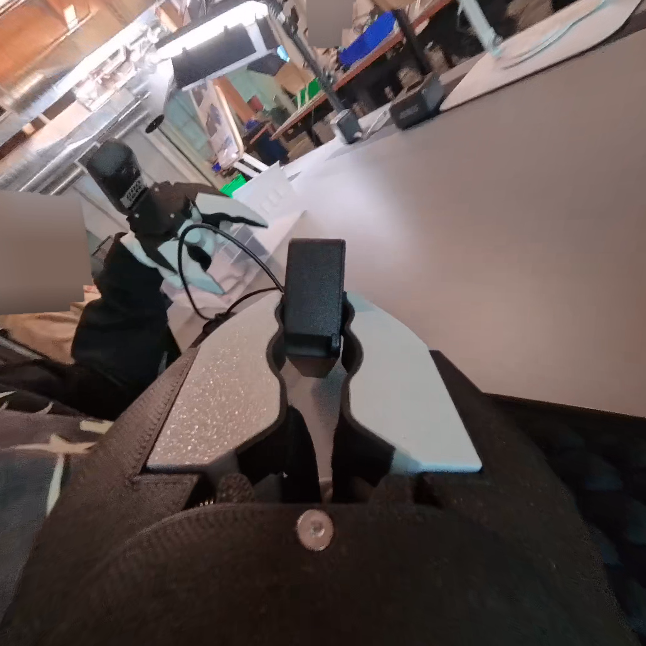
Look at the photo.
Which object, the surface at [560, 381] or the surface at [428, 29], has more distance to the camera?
The surface at [428, 29].
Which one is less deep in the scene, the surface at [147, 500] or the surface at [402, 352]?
The surface at [147, 500].
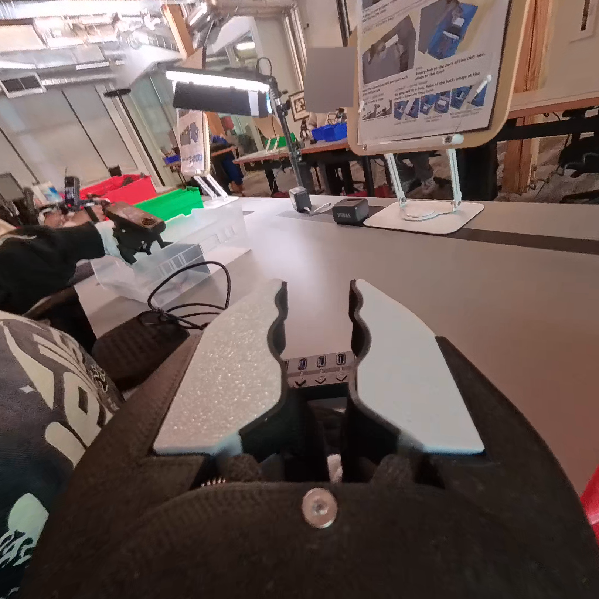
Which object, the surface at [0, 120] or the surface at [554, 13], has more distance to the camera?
The surface at [0, 120].
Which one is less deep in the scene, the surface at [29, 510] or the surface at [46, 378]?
The surface at [29, 510].
